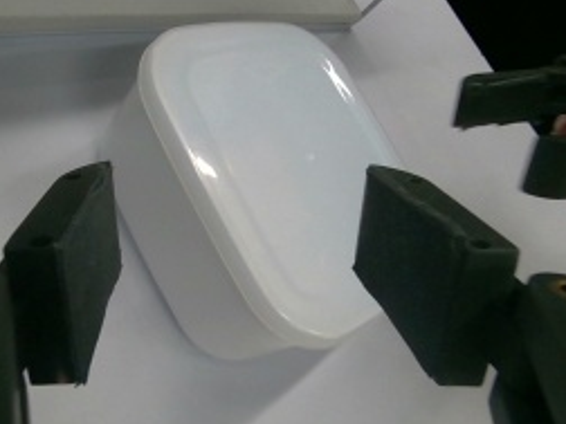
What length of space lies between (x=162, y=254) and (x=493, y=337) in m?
0.125

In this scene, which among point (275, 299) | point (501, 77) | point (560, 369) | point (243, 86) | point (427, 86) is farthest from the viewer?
point (427, 86)

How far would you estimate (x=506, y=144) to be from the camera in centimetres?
51.2

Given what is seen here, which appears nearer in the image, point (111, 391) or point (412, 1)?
point (111, 391)

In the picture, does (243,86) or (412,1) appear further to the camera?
(412,1)

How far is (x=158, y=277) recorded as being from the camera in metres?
0.191

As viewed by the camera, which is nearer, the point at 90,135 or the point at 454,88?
the point at 90,135

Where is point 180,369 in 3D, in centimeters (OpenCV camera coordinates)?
(-4.1, 6.2, 18.9)

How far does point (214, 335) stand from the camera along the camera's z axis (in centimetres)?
18.3

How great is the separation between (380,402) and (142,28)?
0.229m

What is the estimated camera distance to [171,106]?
0.510 feet

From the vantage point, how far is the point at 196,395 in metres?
0.188

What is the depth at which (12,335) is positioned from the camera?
0.057 meters

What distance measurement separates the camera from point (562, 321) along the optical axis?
7.1 cm

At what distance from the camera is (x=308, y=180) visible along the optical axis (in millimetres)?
186

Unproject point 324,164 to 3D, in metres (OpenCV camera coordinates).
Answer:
(0.015, -0.018, 0.196)

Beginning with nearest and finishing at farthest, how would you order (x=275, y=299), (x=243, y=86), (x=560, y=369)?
(x=560, y=369)
(x=275, y=299)
(x=243, y=86)

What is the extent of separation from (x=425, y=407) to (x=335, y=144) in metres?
0.158

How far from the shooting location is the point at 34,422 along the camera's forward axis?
146mm

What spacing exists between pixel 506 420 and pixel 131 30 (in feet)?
0.778

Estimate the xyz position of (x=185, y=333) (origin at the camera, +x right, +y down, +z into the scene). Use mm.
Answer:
(-40, 49, 194)

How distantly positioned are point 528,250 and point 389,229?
382 millimetres

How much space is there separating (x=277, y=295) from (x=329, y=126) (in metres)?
0.086
